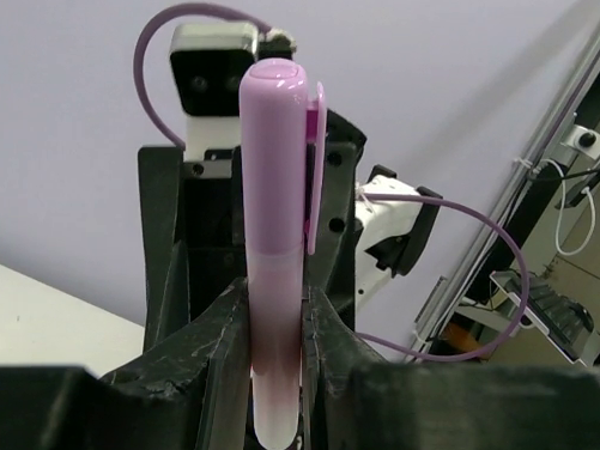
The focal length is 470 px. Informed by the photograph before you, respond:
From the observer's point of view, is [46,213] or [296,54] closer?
[296,54]

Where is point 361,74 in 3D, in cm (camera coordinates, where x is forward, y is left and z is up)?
(77.2, -9.9, 24.4)

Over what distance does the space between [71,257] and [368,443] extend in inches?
36.46

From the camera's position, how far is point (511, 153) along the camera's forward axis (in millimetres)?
796

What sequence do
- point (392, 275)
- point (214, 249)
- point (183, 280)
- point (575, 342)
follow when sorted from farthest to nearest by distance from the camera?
point (575, 342)
point (392, 275)
point (214, 249)
point (183, 280)

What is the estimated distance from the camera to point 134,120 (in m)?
0.80

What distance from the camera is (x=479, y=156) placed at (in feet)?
2.62

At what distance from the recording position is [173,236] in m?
0.21

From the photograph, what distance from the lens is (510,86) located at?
77.2cm

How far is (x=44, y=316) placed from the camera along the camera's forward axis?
737mm

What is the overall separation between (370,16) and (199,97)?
600 mm

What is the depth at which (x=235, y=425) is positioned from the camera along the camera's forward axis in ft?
0.31

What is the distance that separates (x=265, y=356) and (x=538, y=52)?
804 mm

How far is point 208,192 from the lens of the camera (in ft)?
0.79

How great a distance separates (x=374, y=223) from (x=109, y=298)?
610 mm

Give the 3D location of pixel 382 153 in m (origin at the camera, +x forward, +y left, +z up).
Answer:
(0.796, -0.138, 0.119)

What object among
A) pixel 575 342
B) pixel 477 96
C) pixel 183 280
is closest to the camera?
pixel 183 280

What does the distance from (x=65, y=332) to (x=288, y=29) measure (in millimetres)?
593

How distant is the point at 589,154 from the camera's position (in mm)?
744

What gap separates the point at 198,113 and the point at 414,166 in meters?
0.61

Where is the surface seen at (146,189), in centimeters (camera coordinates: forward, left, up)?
(21.9, 7.1, 1.6)

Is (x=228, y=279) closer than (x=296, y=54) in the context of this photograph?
Yes

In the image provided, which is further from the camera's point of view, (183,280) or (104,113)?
(104,113)
